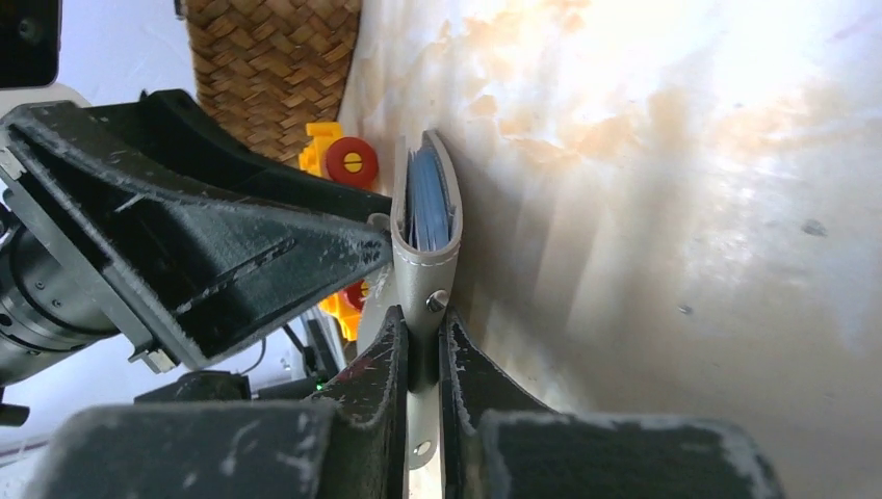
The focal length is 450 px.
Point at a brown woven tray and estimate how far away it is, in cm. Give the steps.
Location: (270, 46)
Edges: (197, 82), (345, 82)
Apparent span = 345 - 197 = 148 px
True span: about 7.7 cm
Distance from the camera = focal length * true span / apparent span = 450 * 7.7 / 148 = 23.4 cm
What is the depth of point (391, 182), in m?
0.219
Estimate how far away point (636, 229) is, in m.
0.093
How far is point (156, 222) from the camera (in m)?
0.150
